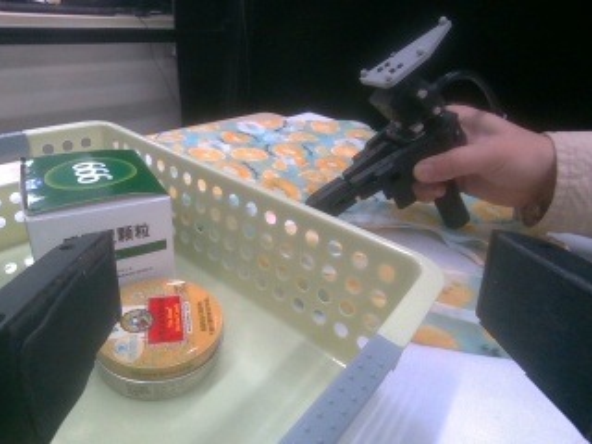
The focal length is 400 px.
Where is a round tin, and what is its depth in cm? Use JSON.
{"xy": [160, 348], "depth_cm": 20.4}
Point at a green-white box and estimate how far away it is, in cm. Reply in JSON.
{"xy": [93, 191], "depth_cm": 22.5}
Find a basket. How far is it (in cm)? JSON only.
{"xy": [320, 287], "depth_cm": 23.0}
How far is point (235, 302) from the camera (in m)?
0.27
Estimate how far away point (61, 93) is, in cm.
154.4
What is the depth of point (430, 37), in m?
0.30
